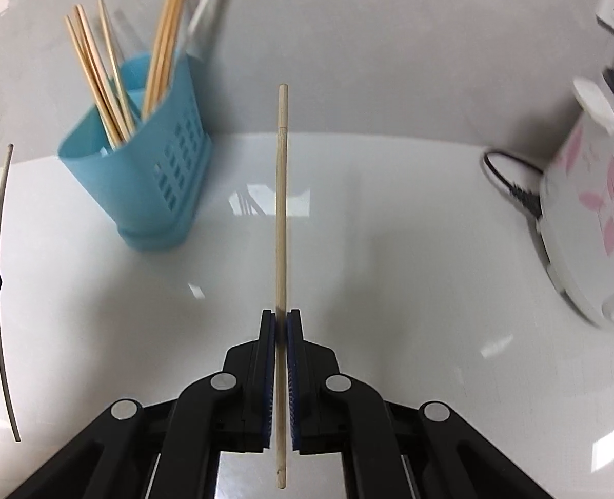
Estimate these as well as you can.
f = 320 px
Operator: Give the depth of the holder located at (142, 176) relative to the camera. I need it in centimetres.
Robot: 20.4
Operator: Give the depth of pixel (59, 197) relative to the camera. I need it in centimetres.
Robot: 31.4
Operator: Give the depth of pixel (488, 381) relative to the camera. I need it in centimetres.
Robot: 22.0
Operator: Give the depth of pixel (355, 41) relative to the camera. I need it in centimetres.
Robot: 24.3
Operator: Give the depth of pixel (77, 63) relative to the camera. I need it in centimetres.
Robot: 23.3
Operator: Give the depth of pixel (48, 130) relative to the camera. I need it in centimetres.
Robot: 30.8
